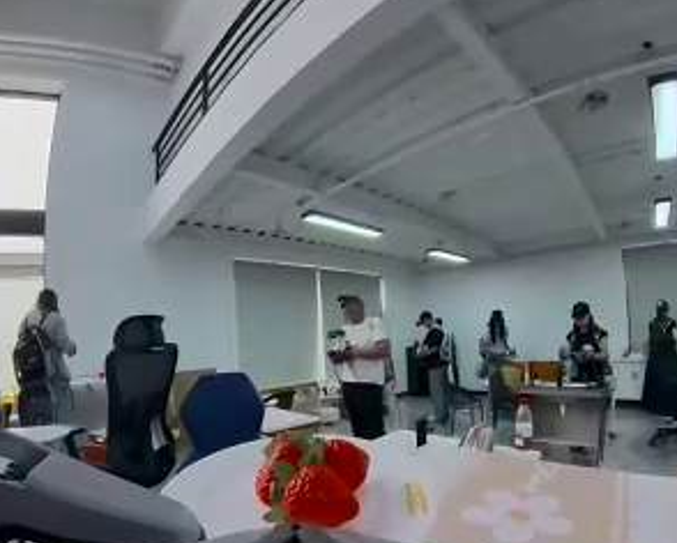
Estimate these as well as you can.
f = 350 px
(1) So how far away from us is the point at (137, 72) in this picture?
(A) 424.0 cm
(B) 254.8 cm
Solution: A
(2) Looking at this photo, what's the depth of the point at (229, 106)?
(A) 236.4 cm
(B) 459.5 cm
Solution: A
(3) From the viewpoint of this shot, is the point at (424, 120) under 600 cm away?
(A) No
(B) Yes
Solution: B
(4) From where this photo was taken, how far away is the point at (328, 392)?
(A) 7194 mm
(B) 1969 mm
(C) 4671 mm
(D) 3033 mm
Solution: C
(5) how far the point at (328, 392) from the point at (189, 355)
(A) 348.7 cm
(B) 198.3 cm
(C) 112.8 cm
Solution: B
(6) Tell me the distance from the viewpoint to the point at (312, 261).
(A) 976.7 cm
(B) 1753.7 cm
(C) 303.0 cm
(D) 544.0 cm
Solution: D
